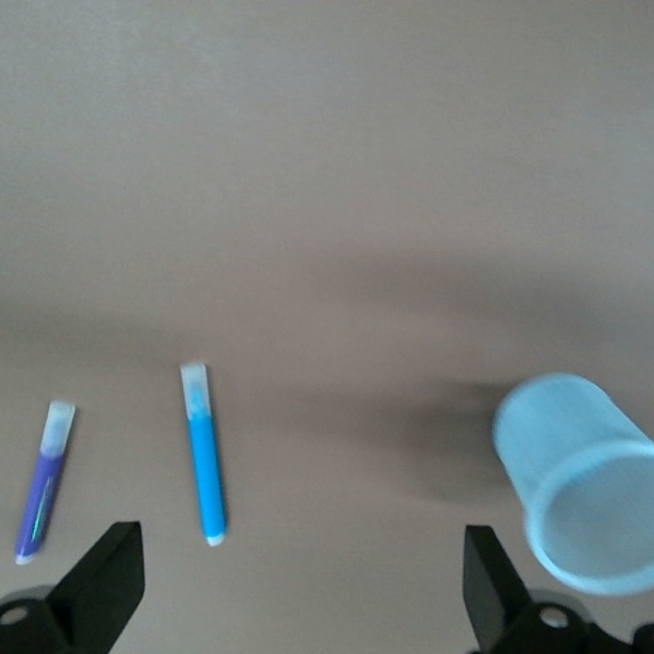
Question: A puck slides from the blue cup horizontally toward the right border of the image. Will it go over the image's central vertical line?
Answer: no

Question: To tow the blue cup closer to the centre of the photo, which side of it should the rope be tied to, right or left?
Answer: left

